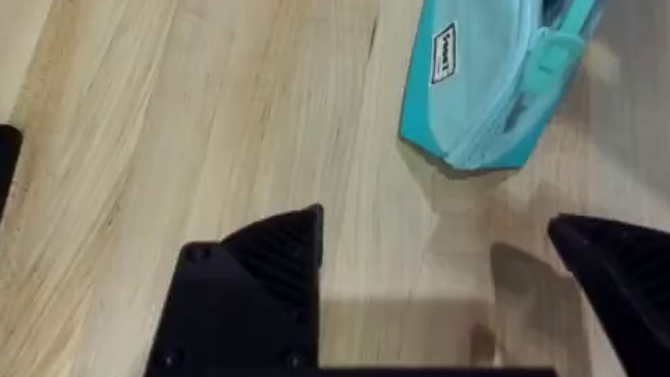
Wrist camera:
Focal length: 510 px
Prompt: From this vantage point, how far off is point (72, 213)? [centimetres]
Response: The estimated depth of point (72, 213) from the camera is 30.8 cm.

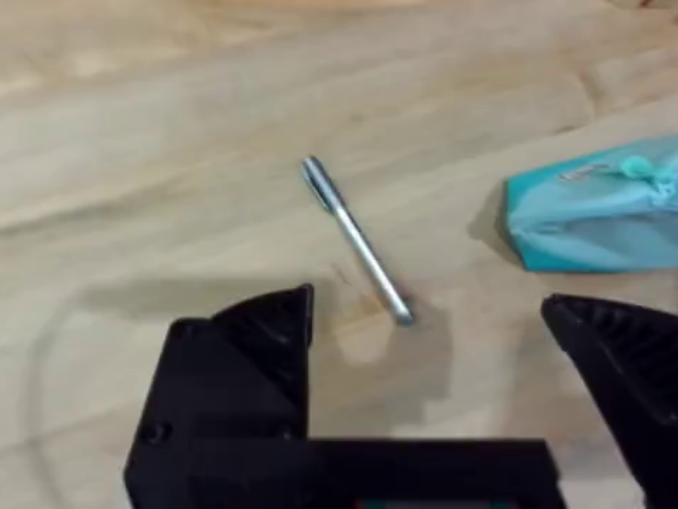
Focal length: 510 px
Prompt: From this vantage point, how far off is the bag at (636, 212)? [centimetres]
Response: The estimated depth of the bag at (636, 212) from the camera is 33.2 cm.

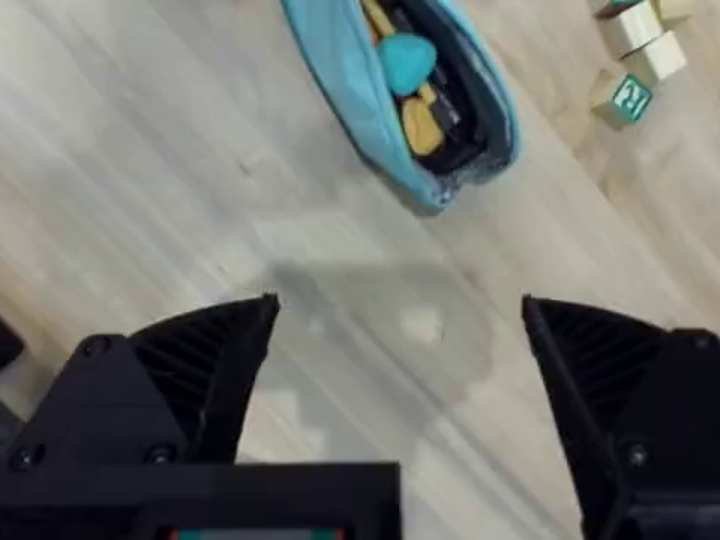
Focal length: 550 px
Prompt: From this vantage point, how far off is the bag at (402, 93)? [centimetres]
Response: The estimated depth of the bag at (402, 93) from the camera is 39.5 cm.

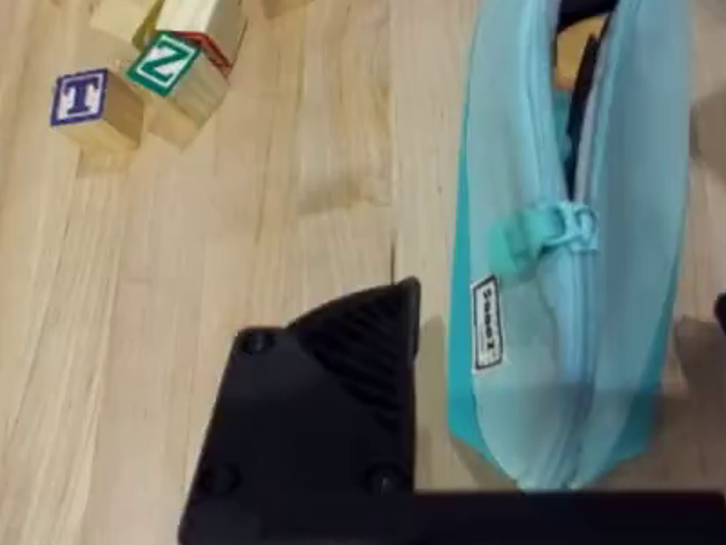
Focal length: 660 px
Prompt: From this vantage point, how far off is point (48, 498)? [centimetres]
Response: The estimated depth of point (48, 498) from the camera is 30.9 cm.

